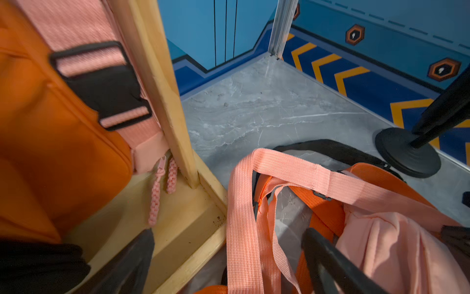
Operator: To drag the orange bag at (66, 163) toward the centre of the photo, which way should it be pulled, right or left?
Robot: right
Operator: For the shortest reach from an image edge to the waist bag at (389, 243), should the arm enter from the left or right edge?
Robot: right
Operator: If only the gripper can be moved, which way, left or right, should it go in the camera image to line up with the wide pink strap at (304, 174)?
Robot: right
Operator: To slide the orange bag at (66, 163) away from the centre of the photo, which side of it should you push on, left or right?
Robot: right
